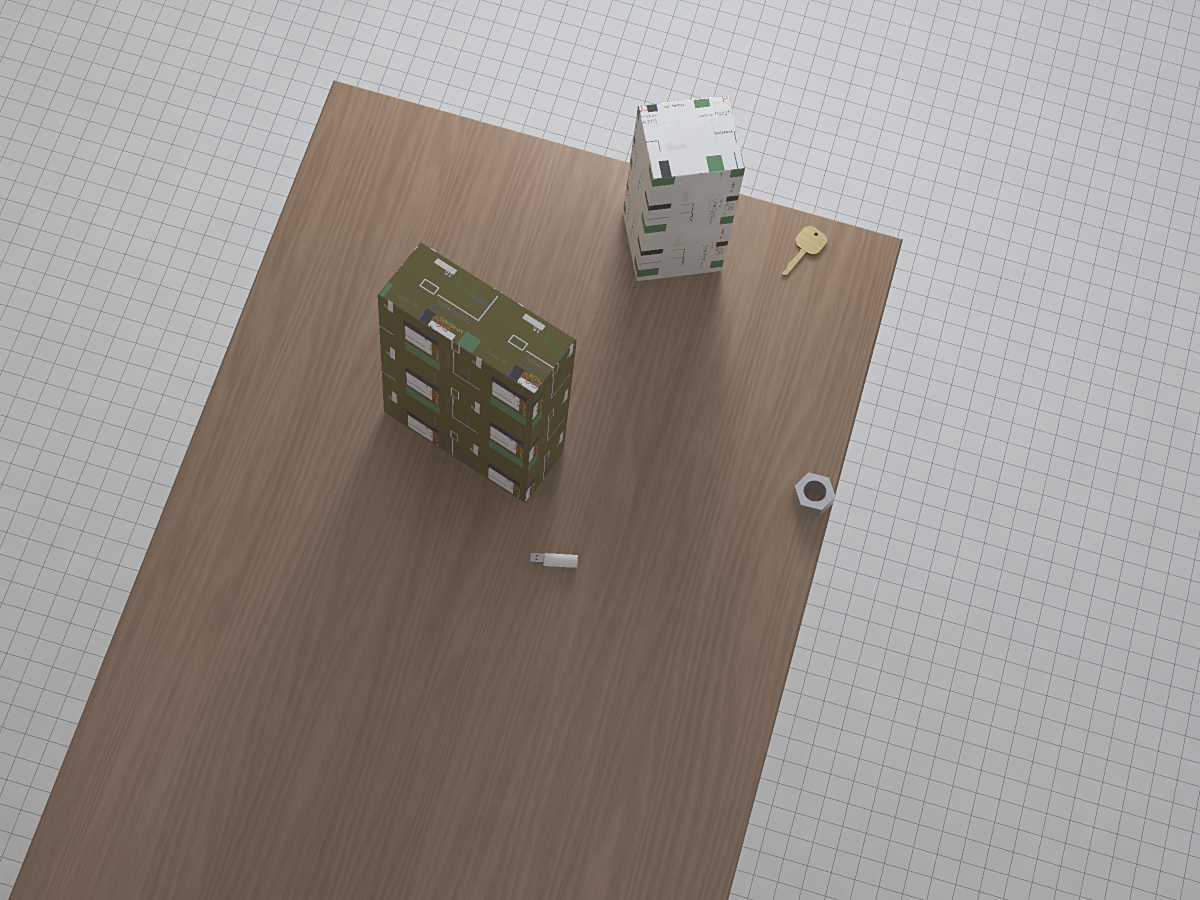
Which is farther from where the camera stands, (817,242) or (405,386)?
(817,242)

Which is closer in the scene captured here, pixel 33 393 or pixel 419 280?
pixel 419 280

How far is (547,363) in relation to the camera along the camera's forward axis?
6.032 feet

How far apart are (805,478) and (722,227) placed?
23.6 cm

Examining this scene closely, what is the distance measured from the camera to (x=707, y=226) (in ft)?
6.741

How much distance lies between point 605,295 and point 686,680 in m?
0.375

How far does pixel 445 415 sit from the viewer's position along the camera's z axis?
1.977 m

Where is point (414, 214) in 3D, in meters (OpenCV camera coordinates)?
(-0.172, -0.218, 2.143)

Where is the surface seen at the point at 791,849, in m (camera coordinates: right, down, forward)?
(0.218, 0.454, 2.628)

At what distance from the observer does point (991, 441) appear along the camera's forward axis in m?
2.852

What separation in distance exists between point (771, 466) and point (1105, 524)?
88.8cm

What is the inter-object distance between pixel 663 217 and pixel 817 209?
976 millimetres

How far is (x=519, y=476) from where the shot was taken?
6.524ft

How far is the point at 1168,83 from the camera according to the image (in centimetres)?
308.2

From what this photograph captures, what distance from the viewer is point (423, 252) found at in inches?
73.70

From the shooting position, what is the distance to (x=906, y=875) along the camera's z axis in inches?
103.31

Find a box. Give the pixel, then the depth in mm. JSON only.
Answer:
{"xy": [682, 187], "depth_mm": 1982}

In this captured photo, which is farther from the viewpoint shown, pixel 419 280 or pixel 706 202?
pixel 706 202

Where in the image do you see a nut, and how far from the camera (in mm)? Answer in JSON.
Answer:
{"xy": [817, 484], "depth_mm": 2047}
